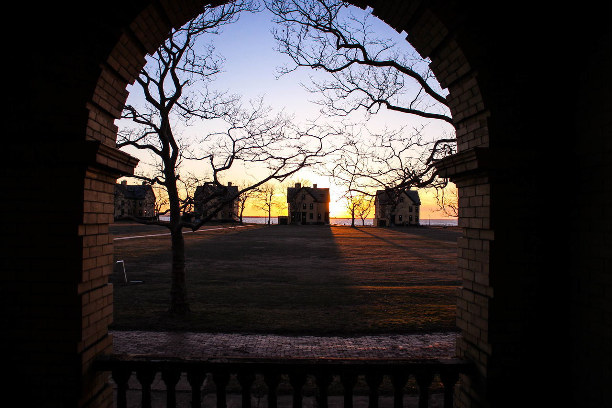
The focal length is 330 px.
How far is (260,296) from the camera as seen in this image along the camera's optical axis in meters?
11.9

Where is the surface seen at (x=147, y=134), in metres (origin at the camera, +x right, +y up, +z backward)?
(-4.46, 1.96, -9.23)

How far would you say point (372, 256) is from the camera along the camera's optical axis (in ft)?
78.8

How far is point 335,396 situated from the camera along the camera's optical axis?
16.3ft

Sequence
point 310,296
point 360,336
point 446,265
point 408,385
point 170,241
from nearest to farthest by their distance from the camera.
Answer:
point 408,385 → point 360,336 → point 310,296 → point 446,265 → point 170,241

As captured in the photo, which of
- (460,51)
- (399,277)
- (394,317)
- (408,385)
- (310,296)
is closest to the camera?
(460,51)

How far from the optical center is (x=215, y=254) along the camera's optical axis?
23562 mm

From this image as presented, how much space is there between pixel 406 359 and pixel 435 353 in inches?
176

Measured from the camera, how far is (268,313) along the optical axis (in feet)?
32.6

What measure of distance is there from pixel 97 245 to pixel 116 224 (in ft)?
228

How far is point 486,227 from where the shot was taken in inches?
126

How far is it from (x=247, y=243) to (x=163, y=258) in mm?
11288

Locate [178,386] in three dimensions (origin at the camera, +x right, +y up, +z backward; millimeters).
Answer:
(-2060, -2942, -5281)

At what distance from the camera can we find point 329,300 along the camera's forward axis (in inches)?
453

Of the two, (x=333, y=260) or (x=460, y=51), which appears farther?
(x=333, y=260)

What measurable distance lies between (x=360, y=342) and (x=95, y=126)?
6.85 meters

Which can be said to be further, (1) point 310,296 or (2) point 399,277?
(2) point 399,277

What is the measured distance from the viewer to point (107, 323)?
142 inches

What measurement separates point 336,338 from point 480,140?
6.12 meters

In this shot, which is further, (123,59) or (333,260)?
(333,260)

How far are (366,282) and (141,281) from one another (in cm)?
979

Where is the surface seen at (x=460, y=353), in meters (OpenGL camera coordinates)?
(1.71, -1.65, -3.62)

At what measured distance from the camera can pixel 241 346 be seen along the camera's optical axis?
734 cm
